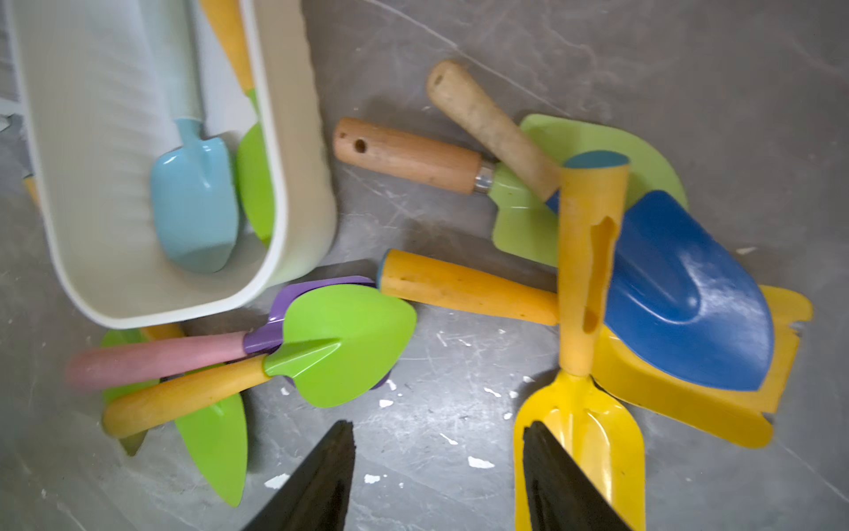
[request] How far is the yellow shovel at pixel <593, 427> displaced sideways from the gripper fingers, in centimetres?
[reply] My estimate is 9.3 centimetres right.
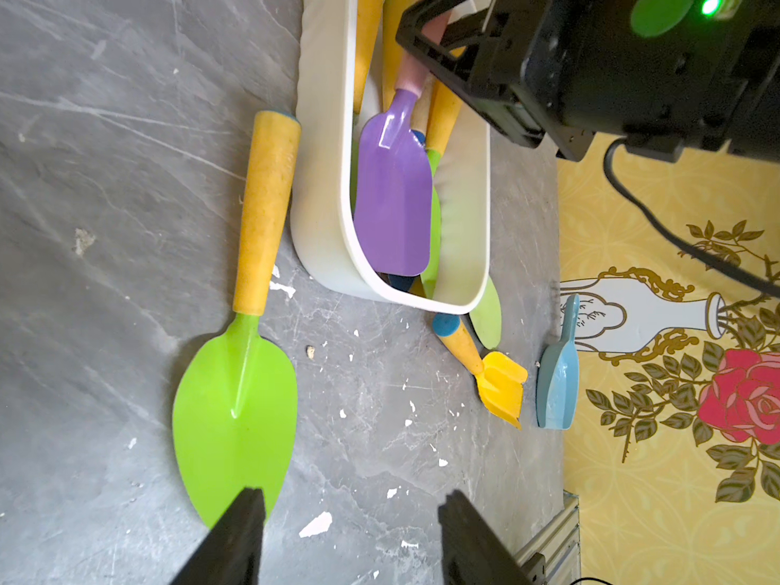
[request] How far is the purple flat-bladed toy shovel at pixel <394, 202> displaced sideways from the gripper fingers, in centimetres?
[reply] My estimate is 3.5 centimetres right.
